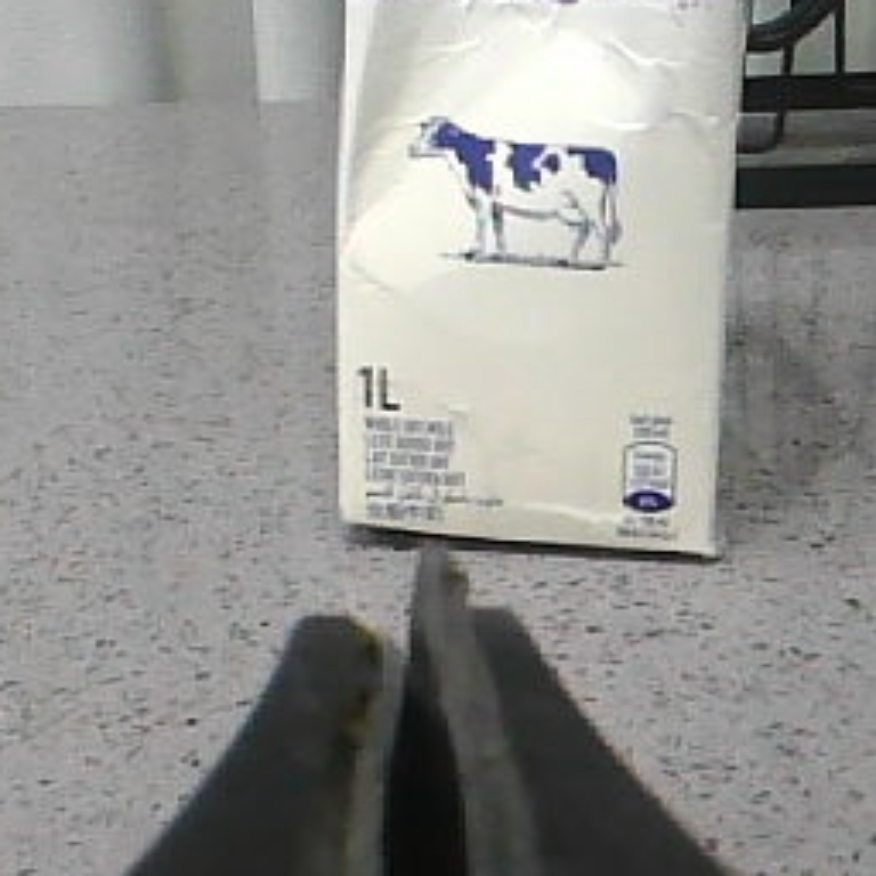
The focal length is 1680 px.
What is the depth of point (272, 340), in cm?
45.3
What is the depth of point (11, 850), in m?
0.257
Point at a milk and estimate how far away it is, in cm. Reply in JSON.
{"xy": [542, 73], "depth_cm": 29.7}
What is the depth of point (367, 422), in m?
0.328
